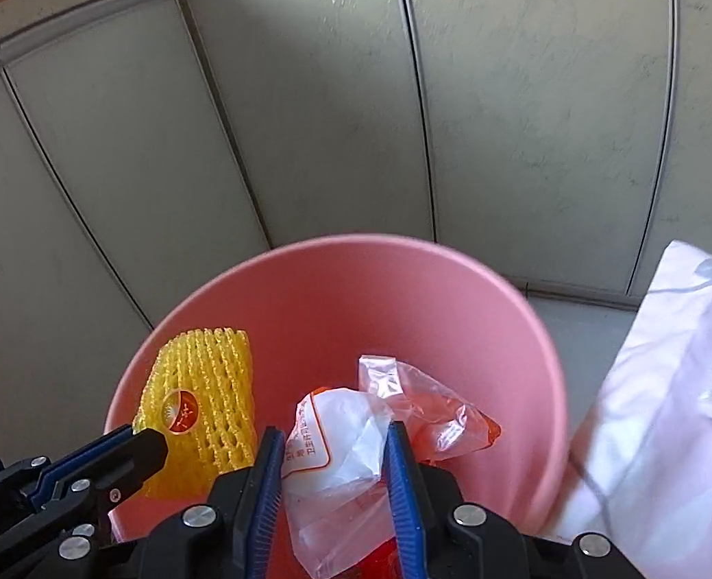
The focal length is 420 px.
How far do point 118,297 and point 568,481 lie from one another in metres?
0.612

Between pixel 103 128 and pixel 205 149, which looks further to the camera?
pixel 205 149

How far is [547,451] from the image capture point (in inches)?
5.44

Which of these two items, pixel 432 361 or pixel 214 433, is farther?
pixel 432 361

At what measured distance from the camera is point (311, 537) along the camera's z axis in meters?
0.118

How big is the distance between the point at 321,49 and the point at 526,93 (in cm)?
32.1

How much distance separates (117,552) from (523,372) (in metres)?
0.177

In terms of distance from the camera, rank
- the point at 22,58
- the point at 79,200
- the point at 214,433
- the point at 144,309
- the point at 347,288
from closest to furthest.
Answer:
the point at 214,433 < the point at 347,288 < the point at 22,58 < the point at 79,200 < the point at 144,309

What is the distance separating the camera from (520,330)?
18.9 centimetres

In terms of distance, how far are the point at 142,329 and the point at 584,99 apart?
767mm

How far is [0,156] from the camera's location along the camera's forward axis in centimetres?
34.8

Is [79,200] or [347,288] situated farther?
[79,200]

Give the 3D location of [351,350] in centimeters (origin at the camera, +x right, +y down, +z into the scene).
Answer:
(-0.3, 4.4, 30.2)

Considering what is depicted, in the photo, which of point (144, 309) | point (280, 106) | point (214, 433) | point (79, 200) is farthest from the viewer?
point (280, 106)

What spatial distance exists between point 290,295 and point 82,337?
0.413 metres

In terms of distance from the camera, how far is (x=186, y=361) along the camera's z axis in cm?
17.9

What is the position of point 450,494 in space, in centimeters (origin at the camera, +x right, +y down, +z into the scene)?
(2.2, 4.6, 8.6)

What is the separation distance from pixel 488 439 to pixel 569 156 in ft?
1.982

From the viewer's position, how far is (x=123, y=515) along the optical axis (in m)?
0.145

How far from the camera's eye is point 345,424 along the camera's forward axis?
0.118m

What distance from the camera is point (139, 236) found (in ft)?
1.928

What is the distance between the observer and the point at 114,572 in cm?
5.8

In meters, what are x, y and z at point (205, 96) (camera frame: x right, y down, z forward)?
(-0.268, -0.359, 0.679)
